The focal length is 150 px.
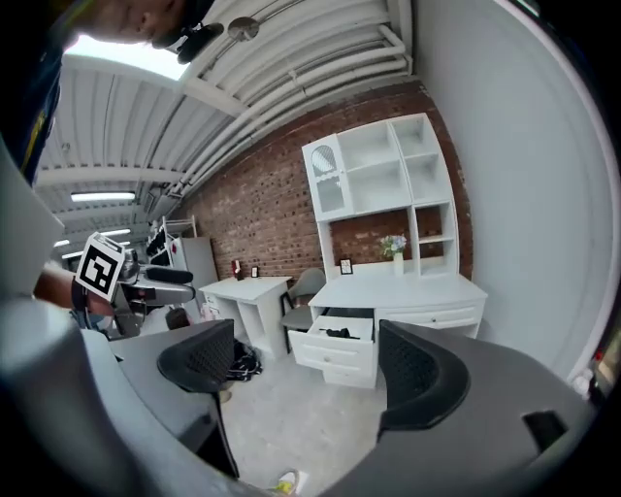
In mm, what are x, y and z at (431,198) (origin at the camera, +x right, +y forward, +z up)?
(795, 762, 328)

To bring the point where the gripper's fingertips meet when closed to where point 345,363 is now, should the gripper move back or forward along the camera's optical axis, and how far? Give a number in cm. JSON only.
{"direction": "forward", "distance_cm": 42.4}

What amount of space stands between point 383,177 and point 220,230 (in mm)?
2275

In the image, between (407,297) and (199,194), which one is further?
(199,194)

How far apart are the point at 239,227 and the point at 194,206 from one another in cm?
145.4

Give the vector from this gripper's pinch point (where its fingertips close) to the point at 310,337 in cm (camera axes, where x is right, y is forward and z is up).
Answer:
(1.7, 48.2, -33.5)

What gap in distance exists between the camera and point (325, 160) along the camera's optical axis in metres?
1.007

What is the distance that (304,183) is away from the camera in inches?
56.31

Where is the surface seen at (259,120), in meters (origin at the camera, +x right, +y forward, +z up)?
(-0.513, 1.207, 1.343)

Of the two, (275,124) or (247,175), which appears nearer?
(275,124)

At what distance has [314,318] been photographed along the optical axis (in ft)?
2.929

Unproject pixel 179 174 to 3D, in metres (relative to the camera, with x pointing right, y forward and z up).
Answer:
(-2.365, 2.010, 1.377)

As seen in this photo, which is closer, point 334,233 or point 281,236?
point 334,233

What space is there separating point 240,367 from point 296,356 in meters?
0.923

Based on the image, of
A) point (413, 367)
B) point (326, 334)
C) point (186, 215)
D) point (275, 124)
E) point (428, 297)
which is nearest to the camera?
point (413, 367)

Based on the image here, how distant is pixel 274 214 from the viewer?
1639 millimetres

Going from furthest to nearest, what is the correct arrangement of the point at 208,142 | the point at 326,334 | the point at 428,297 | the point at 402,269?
the point at 208,142, the point at 402,269, the point at 326,334, the point at 428,297

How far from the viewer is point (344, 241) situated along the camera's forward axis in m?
1.359

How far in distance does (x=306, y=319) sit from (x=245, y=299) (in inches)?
21.95

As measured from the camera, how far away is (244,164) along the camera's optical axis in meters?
1.710

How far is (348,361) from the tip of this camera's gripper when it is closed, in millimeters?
622

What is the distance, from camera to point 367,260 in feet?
4.269

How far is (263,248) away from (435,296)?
172.2cm

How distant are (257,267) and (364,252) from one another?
4.398 ft

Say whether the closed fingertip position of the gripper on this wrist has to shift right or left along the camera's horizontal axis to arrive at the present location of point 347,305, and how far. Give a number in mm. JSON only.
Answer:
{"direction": "right", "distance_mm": 221}

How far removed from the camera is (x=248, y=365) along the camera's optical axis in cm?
112.1

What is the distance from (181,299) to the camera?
185 mm
